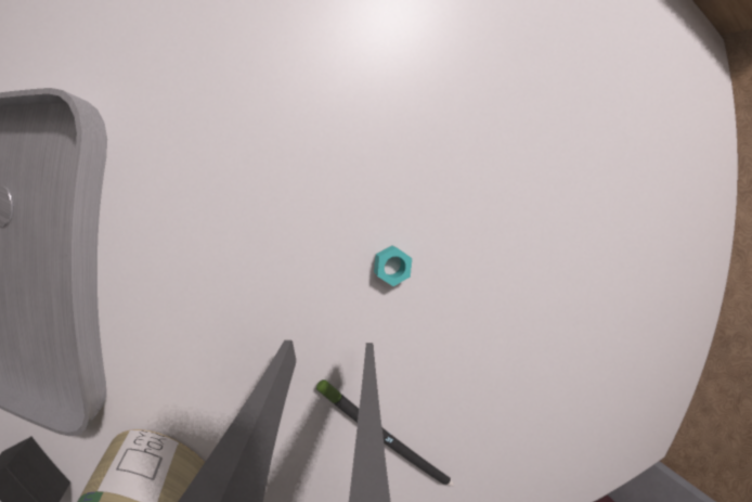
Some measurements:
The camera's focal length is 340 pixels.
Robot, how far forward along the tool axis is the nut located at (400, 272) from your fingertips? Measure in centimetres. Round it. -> Approximately 4 centimeters
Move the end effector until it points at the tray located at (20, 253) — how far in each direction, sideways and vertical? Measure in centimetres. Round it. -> Left: 18 centimeters; up: 5 centimeters
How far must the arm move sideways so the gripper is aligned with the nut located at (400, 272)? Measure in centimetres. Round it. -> Right: 3 centimeters
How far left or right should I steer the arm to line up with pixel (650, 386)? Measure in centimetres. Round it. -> Right: 31 centimeters
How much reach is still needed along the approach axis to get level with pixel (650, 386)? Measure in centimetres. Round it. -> Approximately 8 centimeters
